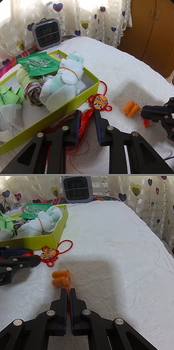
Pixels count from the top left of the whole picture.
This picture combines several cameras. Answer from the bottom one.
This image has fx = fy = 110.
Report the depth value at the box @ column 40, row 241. Approx. 16.7 cm
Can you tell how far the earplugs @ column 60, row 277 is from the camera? Approx. 13.3 cm
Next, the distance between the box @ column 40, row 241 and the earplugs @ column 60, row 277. Approx. 8.0 cm
